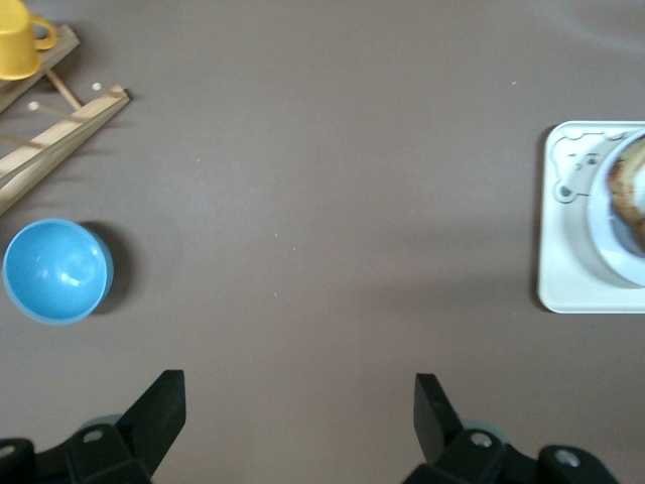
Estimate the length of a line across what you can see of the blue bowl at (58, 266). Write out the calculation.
Actual size ≈ 13.7 cm
Edge pixels: (33, 318), (79, 226)
Size in the image = √((79 - 33)² + (318 - 226)²) = 103 px
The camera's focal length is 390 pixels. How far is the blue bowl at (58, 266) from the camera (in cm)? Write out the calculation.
Distance from the camera = focal length · actual size / size in the image = 390 · 13.7 / 103 = 51.9 cm
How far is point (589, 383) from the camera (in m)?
0.568
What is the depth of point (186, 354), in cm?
56.4
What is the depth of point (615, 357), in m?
0.566
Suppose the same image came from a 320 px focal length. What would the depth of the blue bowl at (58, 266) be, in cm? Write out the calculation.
Distance from the camera = focal length · actual size / size in the image = 320 · 13.7 / 103 = 42.6 cm
